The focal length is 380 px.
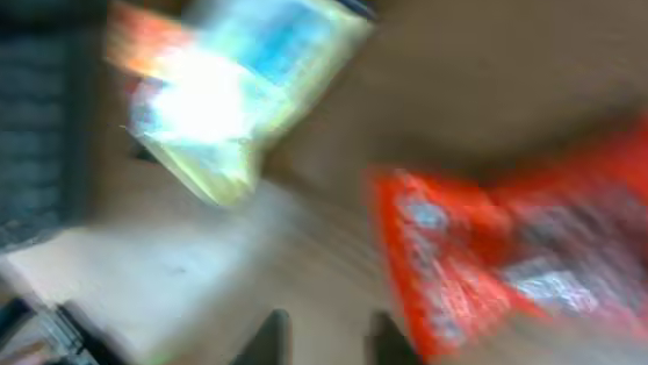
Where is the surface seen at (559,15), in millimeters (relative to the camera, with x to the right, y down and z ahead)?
(135, -95, 215)

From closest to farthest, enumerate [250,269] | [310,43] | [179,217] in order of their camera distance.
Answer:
[310,43]
[250,269]
[179,217]

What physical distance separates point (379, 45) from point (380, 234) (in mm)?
139

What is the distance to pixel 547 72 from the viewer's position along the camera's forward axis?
0.721ft

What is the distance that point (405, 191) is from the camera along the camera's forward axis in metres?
0.24

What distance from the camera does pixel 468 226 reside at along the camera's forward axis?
22.9 cm

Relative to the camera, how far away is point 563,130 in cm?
21.7

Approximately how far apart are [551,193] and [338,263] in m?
0.16

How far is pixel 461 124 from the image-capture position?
0.25m

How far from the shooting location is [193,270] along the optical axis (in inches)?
16.21

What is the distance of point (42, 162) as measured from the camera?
478 mm

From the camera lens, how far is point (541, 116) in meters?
0.22

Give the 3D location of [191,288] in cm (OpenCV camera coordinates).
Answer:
(-14.8, 11.8, 41.7)

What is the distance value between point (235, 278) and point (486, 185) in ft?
0.83

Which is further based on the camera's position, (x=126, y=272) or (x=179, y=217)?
(x=126, y=272)

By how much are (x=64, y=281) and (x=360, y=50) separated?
23.28 inches

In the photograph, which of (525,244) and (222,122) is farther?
(222,122)

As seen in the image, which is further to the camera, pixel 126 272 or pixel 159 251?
pixel 126 272

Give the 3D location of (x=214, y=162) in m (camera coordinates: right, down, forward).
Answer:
(-0.095, -0.018, 0.328)

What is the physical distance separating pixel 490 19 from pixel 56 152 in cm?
52.1

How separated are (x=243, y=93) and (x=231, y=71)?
18 mm

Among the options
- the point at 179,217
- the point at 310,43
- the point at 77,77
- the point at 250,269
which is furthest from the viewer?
the point at 77,77

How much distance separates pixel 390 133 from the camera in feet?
0.91
